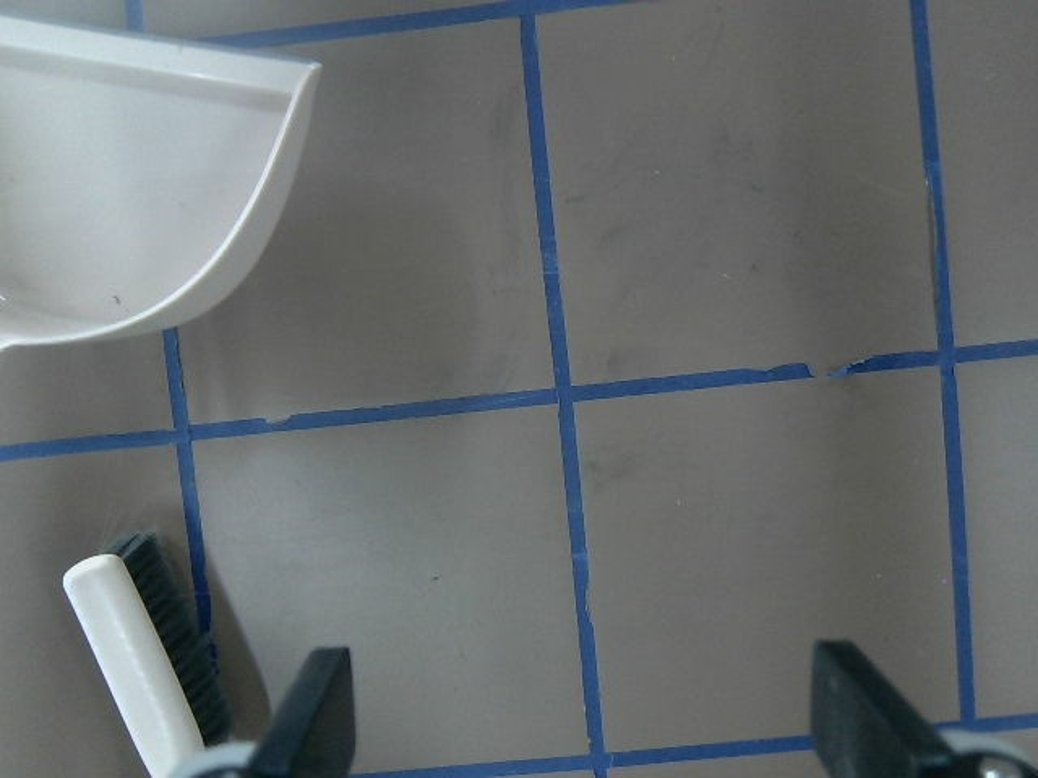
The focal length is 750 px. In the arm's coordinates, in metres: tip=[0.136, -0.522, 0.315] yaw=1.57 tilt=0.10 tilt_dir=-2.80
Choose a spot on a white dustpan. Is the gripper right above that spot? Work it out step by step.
White dustpan: at (150, 149)
Where the gripper would land: (560, 481)
Gap right in the image ≈ -0.248 m
Gap up in the image ≈ 0.209 m
Image right, in the arm's axes = (cos(yaw), sin(yaw)) = (cos(1.57), sin(1.57)) = (0.001, 1.000)
Image up, in the arm's axes = (-sin(yaw), cos(yaw)) = (-1.000, 0.001)
Move = gap right × image right + gap up × image up = -0.248 × (0.001, 1.000) + 0.209 × (-1.000, 0.001) = (-0.209, -0.248) m
New position = tip + move = (0.136, -0.522) + (-0.209, -0.248) = (-0.073, -0.770) m
Distance to move = √((-0.209)² + (-0.248)²) = 0.324 m
Lined up (within 0.02 m)? 0.324 ≥ 0.02, so no
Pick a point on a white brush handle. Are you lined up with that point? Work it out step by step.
White brush handle: at (109, 608)
Where the gripper would land: (560, 481)
Gap right in the image ≈ -0.259 m
Gap up in the image ≈ -0.063 m
Image right, in the arm's axes = (cos(yaw), sin(yaw)) = (cos(1.57), sin(1.57)) = (0.001, 1.000)
Image up, in the arm's axes = (-sin(yaw), cos(yaw)) = (-1.000, 0.001)
Move = gap right × image right + gap up × image up = -0.259 × (0.001, 1.000) + (-0.063) × (-1.000, 0.001) = (0.063, -0.259) m
New position = tip + move = (0.136, -0.522) + (0.063, -0.259) = (0.199, -0.781) m
Distance to move = √(0.063² + (-0.259)²) = 0.267 m
Lined up (within 0.02 m)? 0.267 ≥ 0.02, so no
